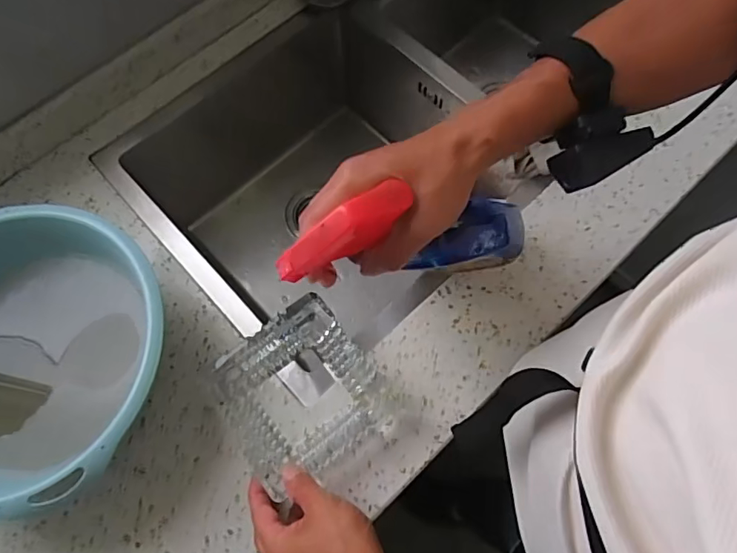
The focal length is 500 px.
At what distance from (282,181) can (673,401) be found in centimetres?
69.3

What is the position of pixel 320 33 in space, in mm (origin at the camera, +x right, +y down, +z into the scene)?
(-72, -367, 763)

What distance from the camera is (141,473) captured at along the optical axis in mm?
504

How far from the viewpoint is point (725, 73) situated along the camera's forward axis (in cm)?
35.8

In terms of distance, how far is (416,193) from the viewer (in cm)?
32.9

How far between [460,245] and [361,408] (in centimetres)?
20.2

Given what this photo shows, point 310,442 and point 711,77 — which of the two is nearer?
point 711,77

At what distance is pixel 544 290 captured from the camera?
0.570m

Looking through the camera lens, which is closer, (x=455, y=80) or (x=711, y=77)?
(x=711, y=77)

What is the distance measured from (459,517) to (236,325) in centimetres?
89.7

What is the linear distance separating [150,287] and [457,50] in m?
0.718

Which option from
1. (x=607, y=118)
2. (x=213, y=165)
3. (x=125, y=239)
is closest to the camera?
(x=607, y=118)

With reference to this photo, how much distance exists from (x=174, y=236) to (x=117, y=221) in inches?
2.90

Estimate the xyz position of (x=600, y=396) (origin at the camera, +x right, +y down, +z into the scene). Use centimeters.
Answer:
(14.5, 7.5, 31.5)

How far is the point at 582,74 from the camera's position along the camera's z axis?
34.3cm

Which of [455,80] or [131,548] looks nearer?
[131,548]

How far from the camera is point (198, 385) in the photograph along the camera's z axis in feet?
1.738

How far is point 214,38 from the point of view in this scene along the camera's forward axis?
2.278 feet

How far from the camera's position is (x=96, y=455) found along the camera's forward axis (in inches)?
16.14

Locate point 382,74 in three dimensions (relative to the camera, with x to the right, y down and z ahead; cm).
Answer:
(2.2, -32.6, 81.4)

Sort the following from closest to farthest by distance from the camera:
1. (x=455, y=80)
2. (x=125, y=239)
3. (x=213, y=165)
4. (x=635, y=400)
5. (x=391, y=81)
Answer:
(x=635, y=400) < (x=125, y=239) < (x=455, y=80) < (x=391, y=81) < (x=213, y=165)

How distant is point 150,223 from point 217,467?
0.296 meters

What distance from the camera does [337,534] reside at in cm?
39.3
